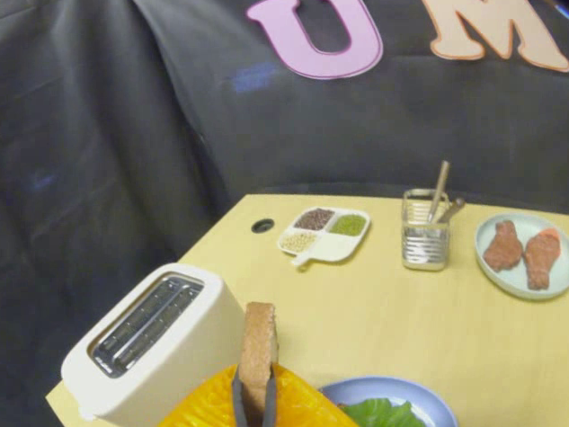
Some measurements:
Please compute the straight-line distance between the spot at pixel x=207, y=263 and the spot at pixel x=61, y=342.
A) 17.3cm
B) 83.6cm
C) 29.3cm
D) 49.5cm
D
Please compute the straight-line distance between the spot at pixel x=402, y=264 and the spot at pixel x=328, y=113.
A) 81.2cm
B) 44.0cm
B
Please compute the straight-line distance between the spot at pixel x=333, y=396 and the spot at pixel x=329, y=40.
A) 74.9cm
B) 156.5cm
A
